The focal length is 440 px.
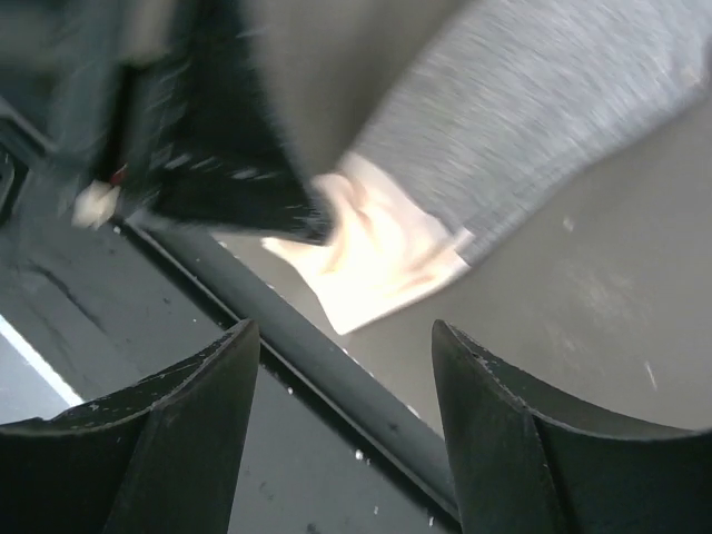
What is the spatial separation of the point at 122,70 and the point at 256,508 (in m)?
0.253

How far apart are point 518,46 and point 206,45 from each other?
140 mm

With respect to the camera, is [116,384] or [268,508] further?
[116,384]

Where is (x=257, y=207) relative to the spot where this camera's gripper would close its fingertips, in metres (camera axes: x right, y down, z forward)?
(-0.034, -0.044, 0.018)

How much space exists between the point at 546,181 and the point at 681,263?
0.067 m

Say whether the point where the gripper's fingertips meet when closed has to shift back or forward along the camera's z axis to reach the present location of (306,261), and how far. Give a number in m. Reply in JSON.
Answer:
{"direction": "forward", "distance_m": 0.071}

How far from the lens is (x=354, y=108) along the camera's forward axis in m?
0.221

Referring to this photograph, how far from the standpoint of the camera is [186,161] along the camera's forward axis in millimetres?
144

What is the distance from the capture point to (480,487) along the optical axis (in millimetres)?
95

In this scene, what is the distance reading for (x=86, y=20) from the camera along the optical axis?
4.05 inches

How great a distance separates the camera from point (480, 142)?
8.02 inches

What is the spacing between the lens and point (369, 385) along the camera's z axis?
0.796ft

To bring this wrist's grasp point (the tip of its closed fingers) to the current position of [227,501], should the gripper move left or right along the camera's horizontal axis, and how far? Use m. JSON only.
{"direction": "left", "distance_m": 0.029}

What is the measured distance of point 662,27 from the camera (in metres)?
0.178

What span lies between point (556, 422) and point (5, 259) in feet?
1.207

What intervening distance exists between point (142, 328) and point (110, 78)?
20.4 centimetres

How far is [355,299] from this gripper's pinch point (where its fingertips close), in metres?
0.081

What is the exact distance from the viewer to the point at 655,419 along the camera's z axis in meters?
0.198

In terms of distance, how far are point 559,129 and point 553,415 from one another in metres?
0.160

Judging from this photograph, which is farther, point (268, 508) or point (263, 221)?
point (268, 508)

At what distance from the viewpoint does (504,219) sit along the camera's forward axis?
0.207 m

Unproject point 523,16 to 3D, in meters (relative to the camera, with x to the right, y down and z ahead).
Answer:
(0.075, -0.114, 0.192)

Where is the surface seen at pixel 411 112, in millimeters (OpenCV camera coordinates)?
(26, -76, 209)

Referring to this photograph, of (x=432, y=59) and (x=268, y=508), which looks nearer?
(x=432, y=59)

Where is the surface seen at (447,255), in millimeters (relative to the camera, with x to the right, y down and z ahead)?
(45, -8, 215)

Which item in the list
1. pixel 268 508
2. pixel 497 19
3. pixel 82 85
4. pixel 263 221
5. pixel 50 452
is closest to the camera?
pixel 50 452

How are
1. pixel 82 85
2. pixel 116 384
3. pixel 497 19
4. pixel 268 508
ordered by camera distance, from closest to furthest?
1. pixel 82 85
2. pixel 497 19
3. pixel 268 508
4. pixel 116 384
